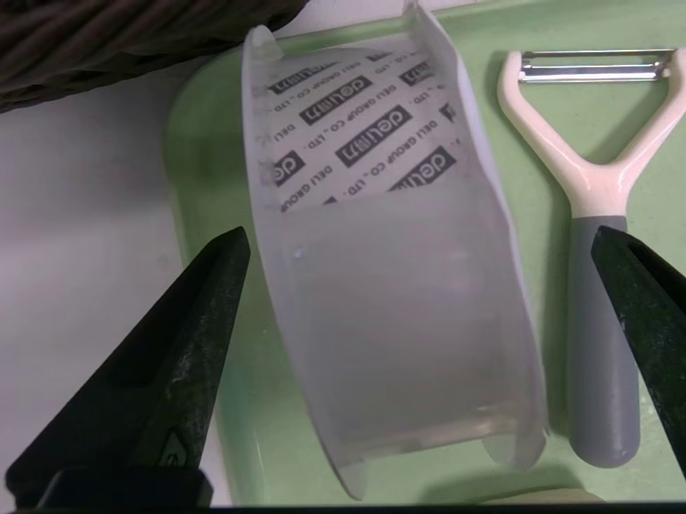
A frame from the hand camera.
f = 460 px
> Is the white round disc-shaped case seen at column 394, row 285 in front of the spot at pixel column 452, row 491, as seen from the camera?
Yes.
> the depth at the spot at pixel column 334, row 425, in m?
Approximately 0.077 metres.
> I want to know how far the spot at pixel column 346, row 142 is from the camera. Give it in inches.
Approximately 2.9 inches.
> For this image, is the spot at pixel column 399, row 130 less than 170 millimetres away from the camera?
Yes.
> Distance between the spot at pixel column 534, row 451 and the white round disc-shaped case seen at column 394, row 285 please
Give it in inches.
Approximately 1.6 inches.
